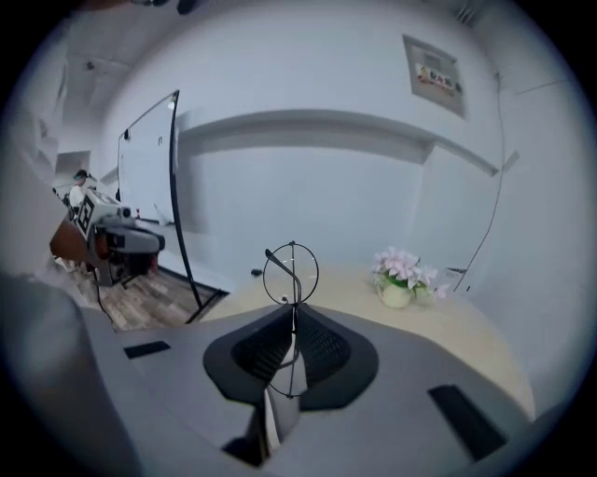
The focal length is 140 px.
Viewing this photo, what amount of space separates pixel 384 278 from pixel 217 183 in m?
1.116

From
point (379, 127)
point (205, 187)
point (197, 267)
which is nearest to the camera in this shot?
point (379, 127)

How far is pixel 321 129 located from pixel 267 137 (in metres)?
0.332

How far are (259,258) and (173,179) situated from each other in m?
0.798

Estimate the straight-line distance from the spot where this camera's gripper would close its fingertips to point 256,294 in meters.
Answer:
0.349

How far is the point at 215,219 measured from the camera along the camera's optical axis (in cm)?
100.2

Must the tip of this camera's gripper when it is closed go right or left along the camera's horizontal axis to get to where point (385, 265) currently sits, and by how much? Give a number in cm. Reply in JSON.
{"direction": "right", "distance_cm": 25.1}

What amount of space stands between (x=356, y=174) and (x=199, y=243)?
135.0 cm

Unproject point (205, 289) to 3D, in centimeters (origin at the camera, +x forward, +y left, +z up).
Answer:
(129.3, 99.4, -58.2)

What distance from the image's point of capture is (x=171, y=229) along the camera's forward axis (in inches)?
44.10

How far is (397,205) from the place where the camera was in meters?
0.770

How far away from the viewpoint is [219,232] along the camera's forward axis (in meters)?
1.034

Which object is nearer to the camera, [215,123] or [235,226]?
[215,123]

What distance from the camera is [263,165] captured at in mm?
824

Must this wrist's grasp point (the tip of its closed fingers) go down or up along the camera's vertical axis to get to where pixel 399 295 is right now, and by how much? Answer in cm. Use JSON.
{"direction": "down", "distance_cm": 13.0}

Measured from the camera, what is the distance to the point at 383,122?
555mm

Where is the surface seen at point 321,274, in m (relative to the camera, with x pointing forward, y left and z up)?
(0.548, -0.090, -0.158)

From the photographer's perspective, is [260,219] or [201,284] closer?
[260,219]

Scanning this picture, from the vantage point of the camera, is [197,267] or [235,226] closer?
[235,226]

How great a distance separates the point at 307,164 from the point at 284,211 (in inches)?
12.92

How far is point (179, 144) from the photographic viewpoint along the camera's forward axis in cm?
83.3

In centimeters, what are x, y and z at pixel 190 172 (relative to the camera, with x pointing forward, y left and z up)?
(90.9, 86.0, 49.5)

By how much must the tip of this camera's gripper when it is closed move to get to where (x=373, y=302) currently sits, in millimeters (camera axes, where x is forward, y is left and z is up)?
(288, -245, -163)

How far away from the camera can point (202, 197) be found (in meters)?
0.963

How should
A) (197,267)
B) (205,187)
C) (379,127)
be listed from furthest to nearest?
(197,267)
(205,187)
(379,127)

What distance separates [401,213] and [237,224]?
1.127m

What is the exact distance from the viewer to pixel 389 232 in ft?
2.722
